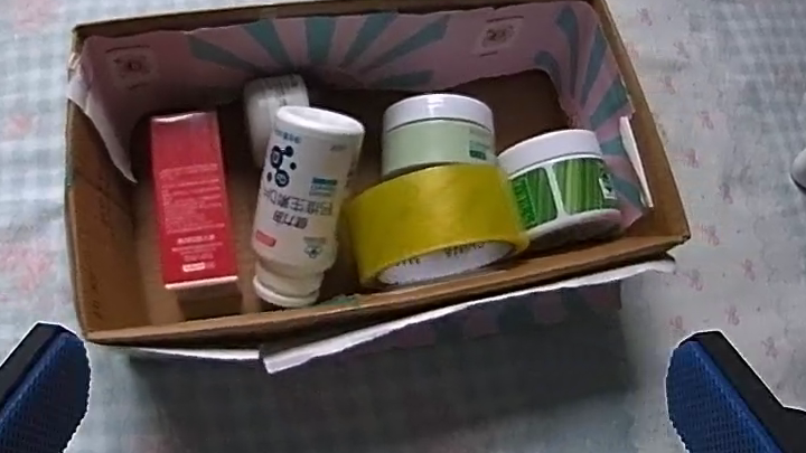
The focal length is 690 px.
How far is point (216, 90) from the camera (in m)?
0.43
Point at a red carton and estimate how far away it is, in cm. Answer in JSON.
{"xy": [191, 196], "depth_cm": 37.9}
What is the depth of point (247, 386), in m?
0.38
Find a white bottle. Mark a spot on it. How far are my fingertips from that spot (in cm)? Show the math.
Where the fingertips would meet: at (380, 318), depth ≈ 13.1 cm
White bottle: at (300, 201), depth ≈ 35.8 cm
Ahead = object depth − fingertip depth = 35.8 − 13.1 = 22.7 cm
Right of the fingertips ≈ -4.2 cm
Down from the fingertips ≈ -0.2 cm
Distance = √(ahead² + right² + down²) = √(22.7² + (-4.2)² + (-0.2)²) = 23.1 cm
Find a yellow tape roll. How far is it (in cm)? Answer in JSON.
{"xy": [438, 224], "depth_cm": 34.6}
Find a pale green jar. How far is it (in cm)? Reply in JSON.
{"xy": [438, 133], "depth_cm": 39.1}
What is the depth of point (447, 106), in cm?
39.8
